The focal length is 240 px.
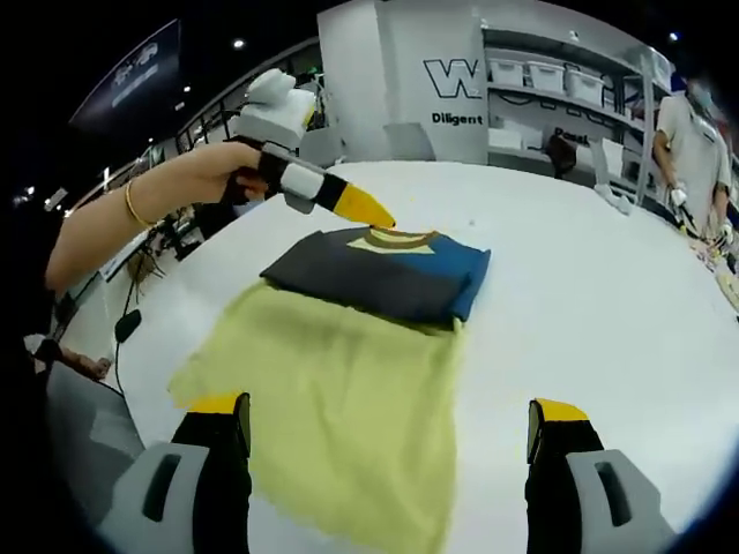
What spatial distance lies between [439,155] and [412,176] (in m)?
1.93

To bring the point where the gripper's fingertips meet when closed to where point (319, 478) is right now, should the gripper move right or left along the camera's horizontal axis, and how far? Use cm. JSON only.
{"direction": "left", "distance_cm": 6.3}

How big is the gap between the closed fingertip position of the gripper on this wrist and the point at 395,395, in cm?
8.9

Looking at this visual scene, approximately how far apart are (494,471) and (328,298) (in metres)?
0.28

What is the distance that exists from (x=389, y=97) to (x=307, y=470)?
2.73 m

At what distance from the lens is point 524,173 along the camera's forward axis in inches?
29.65

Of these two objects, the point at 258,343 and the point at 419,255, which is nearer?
the point at 258,343

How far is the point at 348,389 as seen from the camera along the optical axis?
0.22 m

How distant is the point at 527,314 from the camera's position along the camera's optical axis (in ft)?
0.85

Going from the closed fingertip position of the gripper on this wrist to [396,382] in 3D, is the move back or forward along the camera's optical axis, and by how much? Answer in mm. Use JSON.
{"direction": "forward", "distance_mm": 89}

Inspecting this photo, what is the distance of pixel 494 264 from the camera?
339mm

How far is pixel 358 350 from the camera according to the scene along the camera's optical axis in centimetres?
25.0

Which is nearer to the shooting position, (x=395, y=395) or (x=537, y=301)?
(x=395, y=395)

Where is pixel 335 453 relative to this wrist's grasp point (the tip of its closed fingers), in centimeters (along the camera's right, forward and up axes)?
(-5.1, 4.0, -8.2)

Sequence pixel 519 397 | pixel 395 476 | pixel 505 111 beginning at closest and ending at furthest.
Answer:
pixel 395 476, pixel 519 397, pixel 505 111

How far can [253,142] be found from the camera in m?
0.17

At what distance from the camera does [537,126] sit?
165.1 cm

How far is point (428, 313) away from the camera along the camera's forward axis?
0.26 m

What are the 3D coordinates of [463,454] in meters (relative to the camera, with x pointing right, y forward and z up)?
(0.066, 0.157, -0.135)

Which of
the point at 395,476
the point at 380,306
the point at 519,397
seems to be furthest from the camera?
the point at 380,306

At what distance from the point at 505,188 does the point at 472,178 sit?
5.11 inches

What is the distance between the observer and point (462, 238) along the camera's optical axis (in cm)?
40.7

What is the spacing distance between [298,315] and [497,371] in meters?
0.24

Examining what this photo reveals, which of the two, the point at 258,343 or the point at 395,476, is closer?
the point at 395,476

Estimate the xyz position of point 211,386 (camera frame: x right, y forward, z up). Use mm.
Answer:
(-206, 223, -117)

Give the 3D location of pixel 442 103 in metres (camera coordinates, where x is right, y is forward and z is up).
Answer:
(0.618, 1.917, 1.912)

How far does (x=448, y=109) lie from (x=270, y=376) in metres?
2.71
